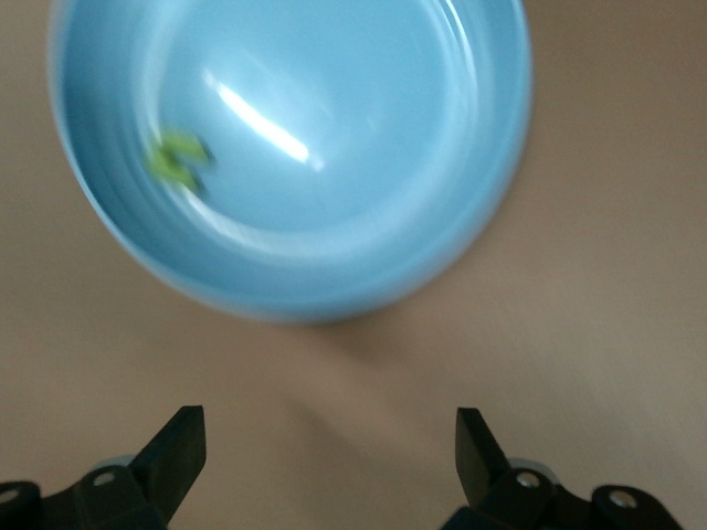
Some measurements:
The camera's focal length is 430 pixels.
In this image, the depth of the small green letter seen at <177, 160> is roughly 0.197 m.
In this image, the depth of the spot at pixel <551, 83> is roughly 0.197 m.
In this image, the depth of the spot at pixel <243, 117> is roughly 0.198 m.
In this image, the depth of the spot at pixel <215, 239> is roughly 0.197 m.
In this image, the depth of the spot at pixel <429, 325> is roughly 0.207 m.
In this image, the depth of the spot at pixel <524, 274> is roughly 0.203 m.
